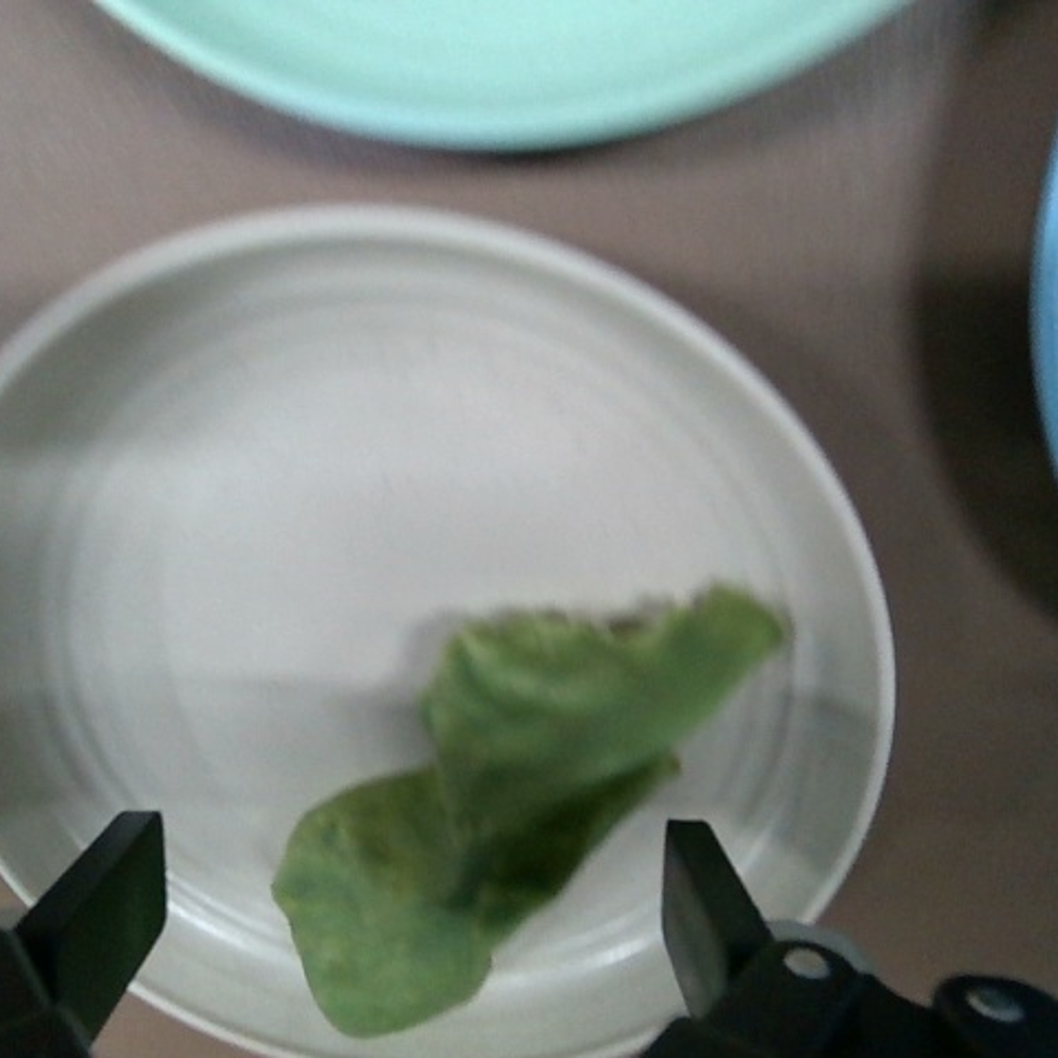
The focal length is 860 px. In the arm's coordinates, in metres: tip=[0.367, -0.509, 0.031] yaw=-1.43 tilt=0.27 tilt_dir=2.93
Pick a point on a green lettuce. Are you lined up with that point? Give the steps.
Green lettuce: pixel (519, 796)
Spot straight below the gripper: (426, 815)
Error right in the picture: about 0.019 m
Error up in the picture: about 0.007 m
Picture right, in the arm's axes = (cos(yaw), sin(yaw)) = (cos(-1.43), sin(-1.43)) = (0.140, -0.990)
Picture up, in the arm's axes = (-sin(yaw), cos(yaw)) = (0.990, 0.140)
Move = error right * picture right + error up * picture up = 0.019 * (0.140, -0.990) + 0.007 * (0.990, 0.140) = (0.010, -0.018) m
Goal = tip + move = (0.367, -0.509) + (0.010, -0.018) = (0.377, -0.527) m
Length of the move = sqrt(0.010^2 + (-0.018)^2) = 0.021 m
Lined up (within 0.02 m)? 0.021 >= 0.02, so no
